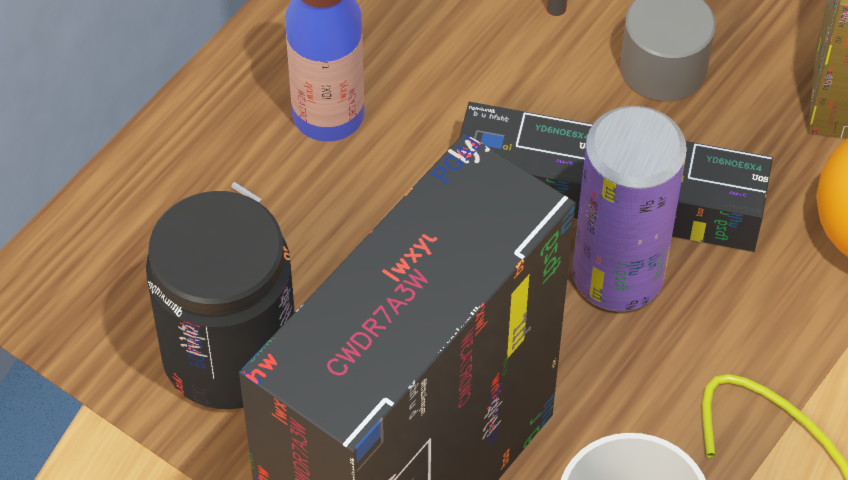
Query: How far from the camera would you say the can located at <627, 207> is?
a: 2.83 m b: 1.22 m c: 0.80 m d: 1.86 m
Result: b
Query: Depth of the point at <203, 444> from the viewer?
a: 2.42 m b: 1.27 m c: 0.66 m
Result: b
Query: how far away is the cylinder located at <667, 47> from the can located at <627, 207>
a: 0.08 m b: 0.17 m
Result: b
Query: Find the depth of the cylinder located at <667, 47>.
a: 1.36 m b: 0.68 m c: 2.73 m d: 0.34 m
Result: a
